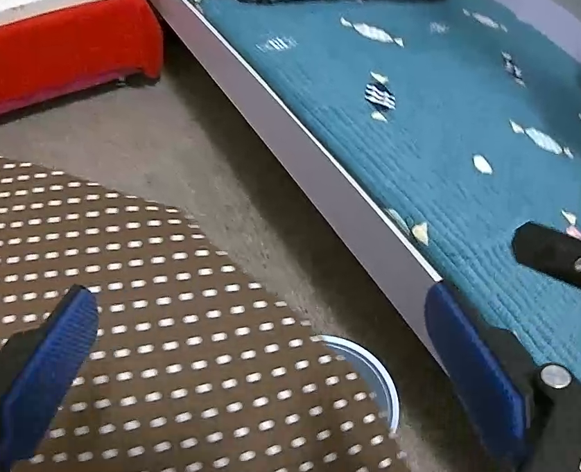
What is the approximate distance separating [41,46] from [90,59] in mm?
171

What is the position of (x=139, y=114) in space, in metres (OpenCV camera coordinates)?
(-0.483, -0.381, 1.261)

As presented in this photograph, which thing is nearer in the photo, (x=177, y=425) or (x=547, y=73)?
(x=177, y=425)

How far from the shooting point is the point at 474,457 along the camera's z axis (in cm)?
83.4

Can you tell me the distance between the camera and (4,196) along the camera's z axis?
0.708ft

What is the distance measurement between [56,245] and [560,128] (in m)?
1.08

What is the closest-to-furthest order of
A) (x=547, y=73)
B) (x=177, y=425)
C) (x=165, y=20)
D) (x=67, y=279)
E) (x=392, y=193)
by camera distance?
1. (x=177, y=425)
2. (x=67, y=279)
3. (x=392, y=193)
4. (x=547, y=73)
5. (x=165, y=20)

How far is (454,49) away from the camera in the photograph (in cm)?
102.1

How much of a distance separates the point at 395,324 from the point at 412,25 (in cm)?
80.3

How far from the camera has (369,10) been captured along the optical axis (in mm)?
1067

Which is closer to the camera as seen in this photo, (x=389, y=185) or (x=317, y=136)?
(x=389, y=185)

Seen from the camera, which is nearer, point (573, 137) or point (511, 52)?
point (573, 137)

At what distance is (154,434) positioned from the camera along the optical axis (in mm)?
167

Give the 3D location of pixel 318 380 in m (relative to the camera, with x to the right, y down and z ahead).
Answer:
(0.014, 0.070, 0.196)

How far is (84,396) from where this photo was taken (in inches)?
6.63

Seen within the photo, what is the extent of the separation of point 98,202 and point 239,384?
13.0cm

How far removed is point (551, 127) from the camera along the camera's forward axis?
0.88 metres

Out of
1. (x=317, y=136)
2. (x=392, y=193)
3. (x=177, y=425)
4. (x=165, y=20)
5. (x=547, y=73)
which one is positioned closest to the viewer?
(x=177, y=425)

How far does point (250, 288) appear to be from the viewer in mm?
218

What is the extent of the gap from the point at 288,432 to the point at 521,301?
1.714 ft

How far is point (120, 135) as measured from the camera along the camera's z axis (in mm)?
1195

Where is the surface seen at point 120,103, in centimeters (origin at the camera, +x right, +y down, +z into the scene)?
(-56.0, -42.5, 127.6)

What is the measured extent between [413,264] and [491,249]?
0.13 meters
